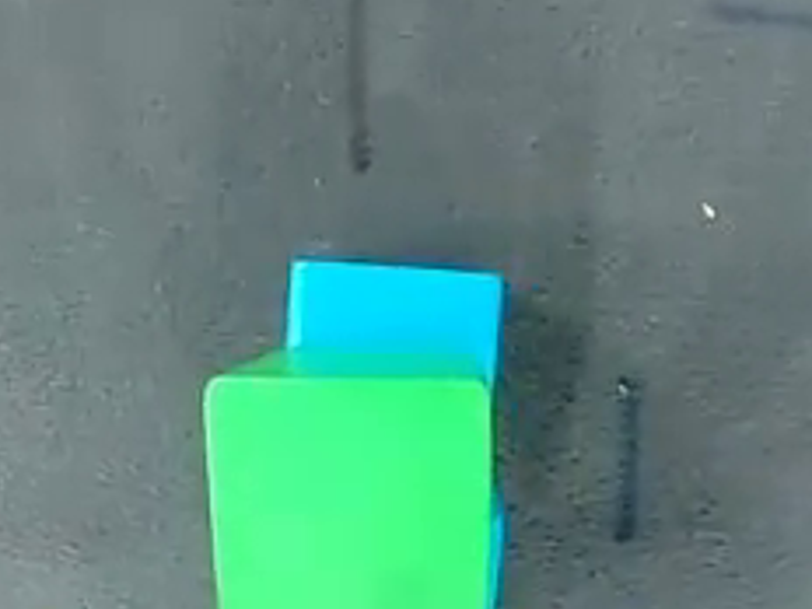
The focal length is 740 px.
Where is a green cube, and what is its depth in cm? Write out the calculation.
Pixel: (344, 456)
Opposite edges: (211, 500), (491, 500)
Size in the image = 491 - 211 = 280 px
Real size ≈ 2.9 cm
Depth = focal length × real size / size in the image = 740 × 2.9 / 280 = 7.7 cm
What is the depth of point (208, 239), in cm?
13.3
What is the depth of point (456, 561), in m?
0.07
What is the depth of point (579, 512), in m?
0.13
